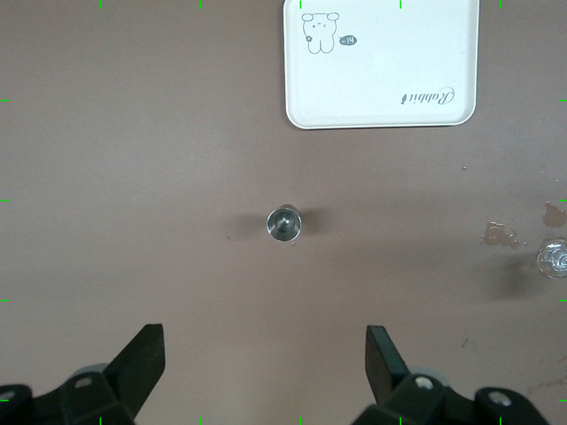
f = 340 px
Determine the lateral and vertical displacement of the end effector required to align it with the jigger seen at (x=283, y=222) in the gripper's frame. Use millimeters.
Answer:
right: 6 mm, up: 17 mm
